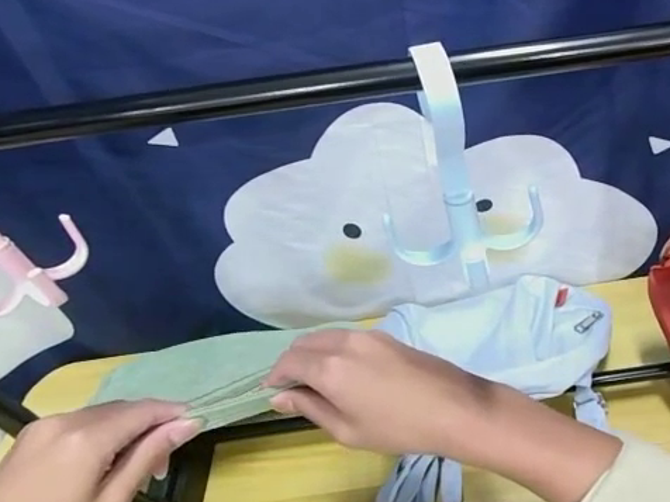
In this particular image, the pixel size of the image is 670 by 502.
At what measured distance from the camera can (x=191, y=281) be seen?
748 millimetres

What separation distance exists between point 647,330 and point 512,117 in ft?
0.937

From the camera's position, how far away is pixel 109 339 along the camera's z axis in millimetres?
827

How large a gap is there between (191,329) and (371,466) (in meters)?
0.301

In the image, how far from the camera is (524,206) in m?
0.650

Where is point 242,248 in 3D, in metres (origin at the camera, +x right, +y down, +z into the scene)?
(-0.088, -0.003, 0.703)

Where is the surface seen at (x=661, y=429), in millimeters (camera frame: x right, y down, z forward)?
(284, 177, 538)

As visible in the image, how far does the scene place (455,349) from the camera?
0.604 metres

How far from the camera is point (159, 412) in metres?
0.430

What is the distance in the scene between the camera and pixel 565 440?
1.181ft

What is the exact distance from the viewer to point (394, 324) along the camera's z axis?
0.674 metres

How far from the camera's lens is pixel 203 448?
0.654 metres

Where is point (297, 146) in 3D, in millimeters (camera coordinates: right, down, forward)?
(-31, -105, 615)

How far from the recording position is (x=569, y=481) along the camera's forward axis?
1.152 feet
